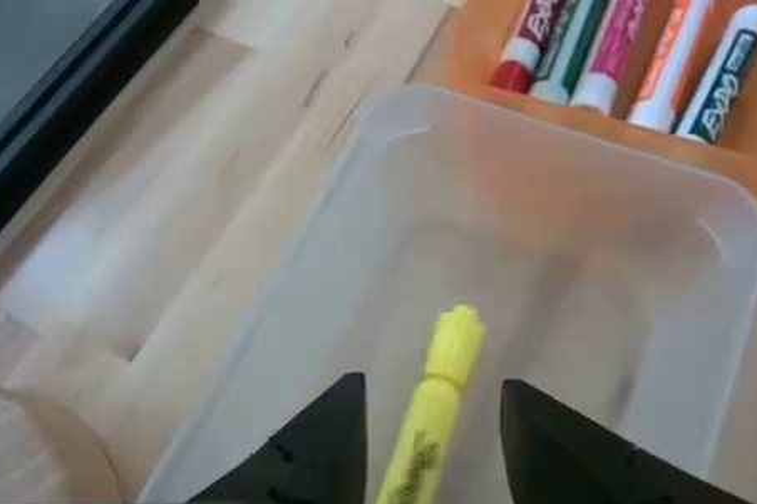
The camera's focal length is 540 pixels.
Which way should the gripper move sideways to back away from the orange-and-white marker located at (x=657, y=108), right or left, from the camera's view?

left

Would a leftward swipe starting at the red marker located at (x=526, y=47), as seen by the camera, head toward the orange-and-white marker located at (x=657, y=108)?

no

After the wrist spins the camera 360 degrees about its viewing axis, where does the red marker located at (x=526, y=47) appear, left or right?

right

